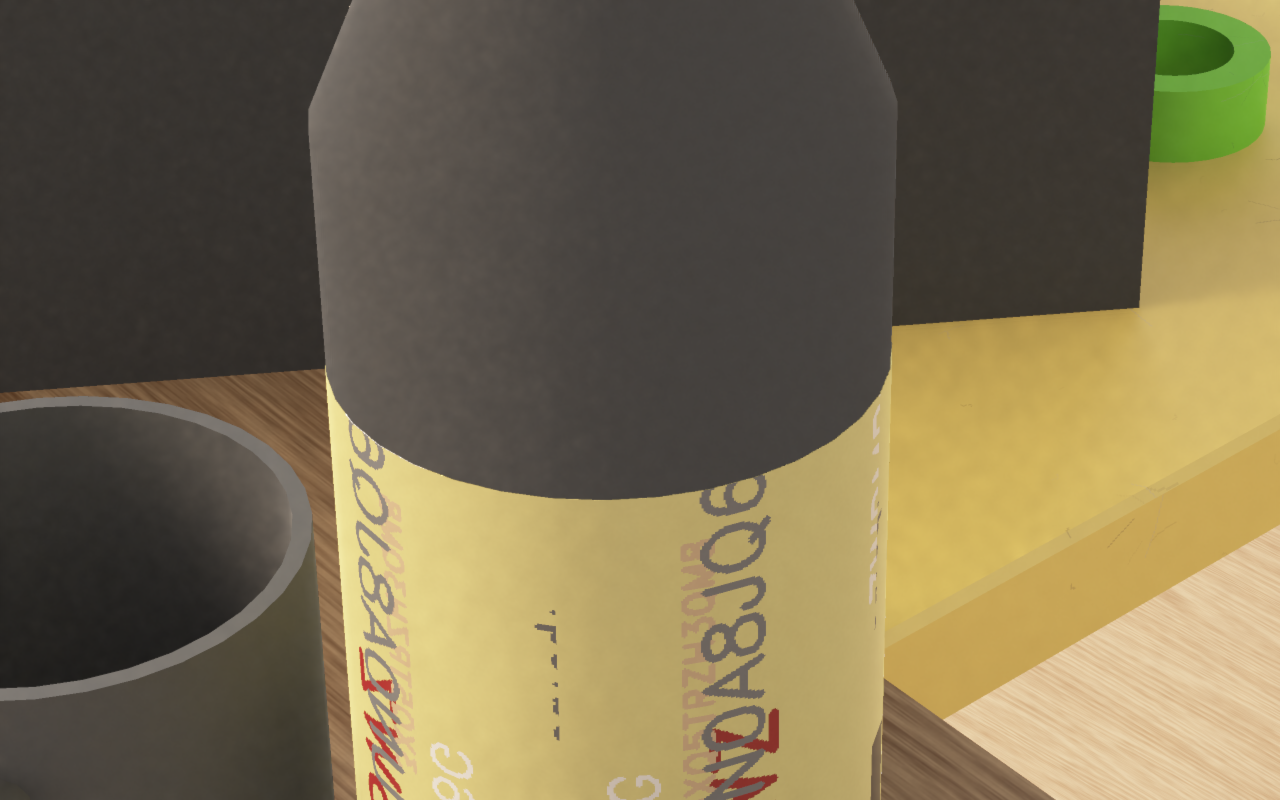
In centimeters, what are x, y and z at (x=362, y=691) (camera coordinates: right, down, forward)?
(-3.8, 4.0, 47.1)

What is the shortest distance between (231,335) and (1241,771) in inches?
40.85

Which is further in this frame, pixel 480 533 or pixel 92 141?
pixel 92 141

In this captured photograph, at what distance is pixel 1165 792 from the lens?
5.492 ft

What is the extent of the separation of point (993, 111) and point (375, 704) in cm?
31.2

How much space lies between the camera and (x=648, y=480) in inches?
16.80

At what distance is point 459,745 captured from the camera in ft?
1.493

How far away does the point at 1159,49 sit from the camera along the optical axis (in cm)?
85.9

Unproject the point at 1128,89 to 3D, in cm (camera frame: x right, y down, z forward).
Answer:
(10.6, -6.7, 74.0)

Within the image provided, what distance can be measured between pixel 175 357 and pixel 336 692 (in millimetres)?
125

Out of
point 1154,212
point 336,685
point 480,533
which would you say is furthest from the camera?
point 1154,212

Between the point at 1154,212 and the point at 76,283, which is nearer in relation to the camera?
the point at 76,283

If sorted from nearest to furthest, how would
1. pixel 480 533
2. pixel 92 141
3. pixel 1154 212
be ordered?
pixel 480 533
pixel 92 141
pixel 1154 212

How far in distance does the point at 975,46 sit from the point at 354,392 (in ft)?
1.041

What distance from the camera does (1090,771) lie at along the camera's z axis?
168.9 cm

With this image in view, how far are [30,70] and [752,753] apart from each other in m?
0.311

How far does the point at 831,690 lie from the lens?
460mm

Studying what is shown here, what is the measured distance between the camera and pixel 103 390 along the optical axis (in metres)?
0.745

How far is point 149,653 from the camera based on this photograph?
57.4cm

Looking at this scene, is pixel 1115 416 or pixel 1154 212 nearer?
pixel 1115 416

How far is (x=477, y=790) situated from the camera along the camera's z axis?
45.7 centimetres

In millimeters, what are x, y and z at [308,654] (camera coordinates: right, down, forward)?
(-50, 38, 518)

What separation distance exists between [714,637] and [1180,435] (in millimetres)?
301
